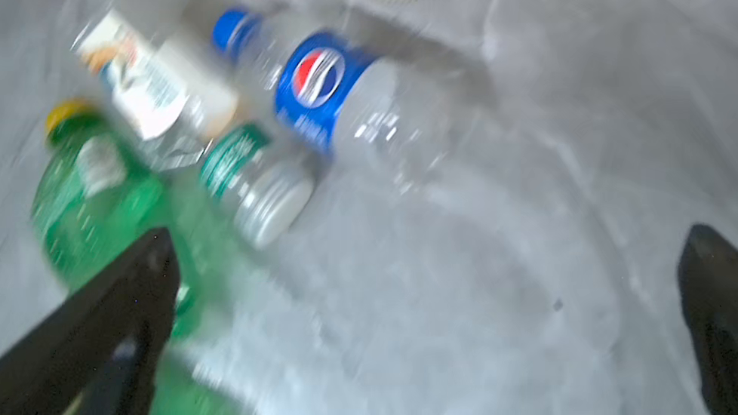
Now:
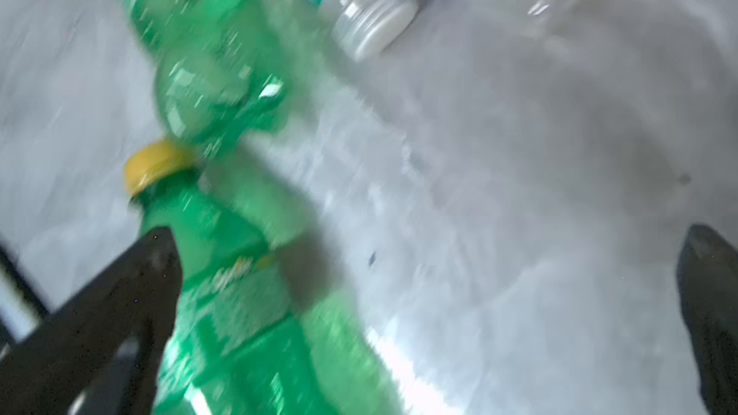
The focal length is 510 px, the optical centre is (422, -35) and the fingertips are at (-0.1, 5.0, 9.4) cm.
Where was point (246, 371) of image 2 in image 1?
out of view
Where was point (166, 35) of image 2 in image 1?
[76, 261]
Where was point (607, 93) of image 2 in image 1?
[485, 233]
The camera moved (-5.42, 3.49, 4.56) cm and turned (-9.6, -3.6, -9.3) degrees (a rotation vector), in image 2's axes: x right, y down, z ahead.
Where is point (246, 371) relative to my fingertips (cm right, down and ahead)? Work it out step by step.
Same point in image 1: out of view, so can't triangulate
Estimated depth: about 19.0 cm
Right of the camera: about -6.6 cm
Down from the camera: about 14.2 cm
Offset = (right, down, depth) - fingertips = (-6.6, 14.2, 19.0) - (-0.1, 5.0, 9.4) = (-6.5, 9.2, 9.6) cm
Is that point where the fingertips would close? no
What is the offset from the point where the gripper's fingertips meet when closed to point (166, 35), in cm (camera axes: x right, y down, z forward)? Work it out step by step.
Same point in image 1: (76, 261)
Lens distortion: small, but non-square pixels can throw off triangulation
Estimated depth: about 23.4 cm
Right of the camera: about -11.8 cm
Down from the camera: about 3.0 cm
Offset = (right, down, depth) - fingertips = (-11.8, 3.0, 23.4) - (-0.1, 5.0, 9.4) = (-11.7, -2.0, 14.0) cm
Is that point where the fingertips would close? no
